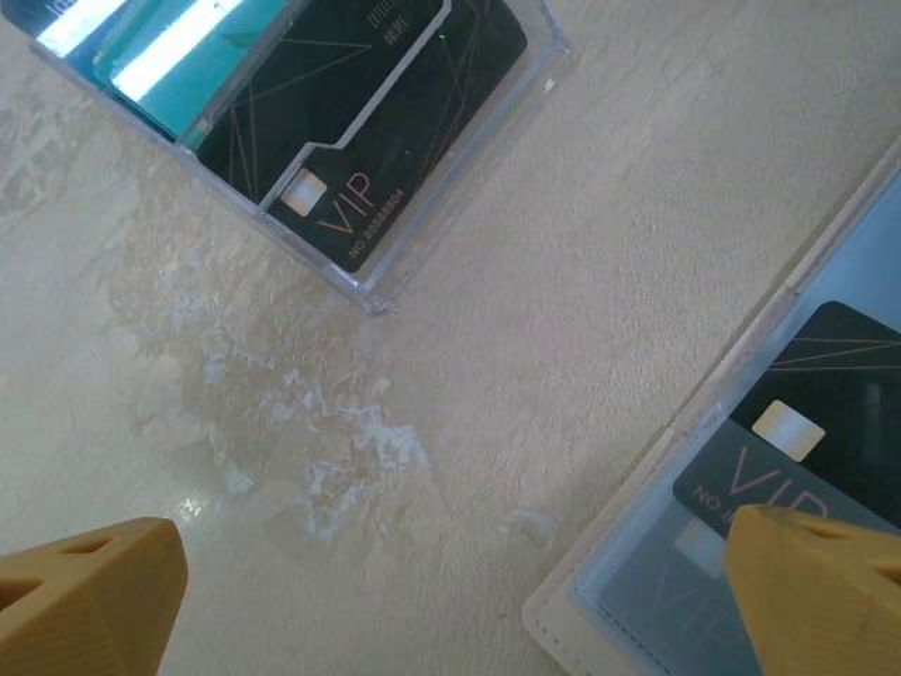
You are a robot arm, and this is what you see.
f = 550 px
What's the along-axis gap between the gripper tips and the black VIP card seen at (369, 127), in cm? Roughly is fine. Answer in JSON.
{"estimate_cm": 9}
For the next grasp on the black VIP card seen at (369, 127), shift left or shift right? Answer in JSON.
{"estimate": "left"}
